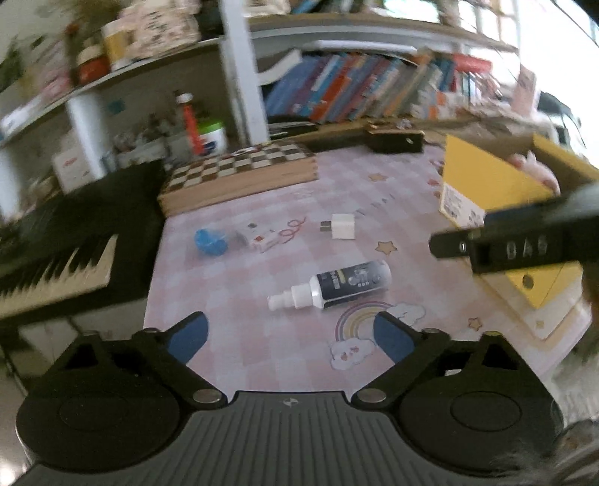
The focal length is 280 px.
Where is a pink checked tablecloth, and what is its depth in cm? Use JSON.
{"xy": [261, 351], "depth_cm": 24.0}
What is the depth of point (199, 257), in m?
0.363
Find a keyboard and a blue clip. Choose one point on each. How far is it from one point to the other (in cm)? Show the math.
Keyboard: at (56, 276), depth ≈ 35.8 cm
Blue clip: at (210, 242), depth ≈ 34.5 cm
Difference in the image plane ≈ 30.8 cm
Depth difference = 35.8 - 34.5 = 1.3 cm
Straight-line distance = √(difference in the image plane² + depth difference²) = √(30.8² + 1.3²) = 30.8 cm
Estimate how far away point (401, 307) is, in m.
0.253
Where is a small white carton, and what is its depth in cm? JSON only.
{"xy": [343, 226], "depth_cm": 33.6}
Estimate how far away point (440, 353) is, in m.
0.075
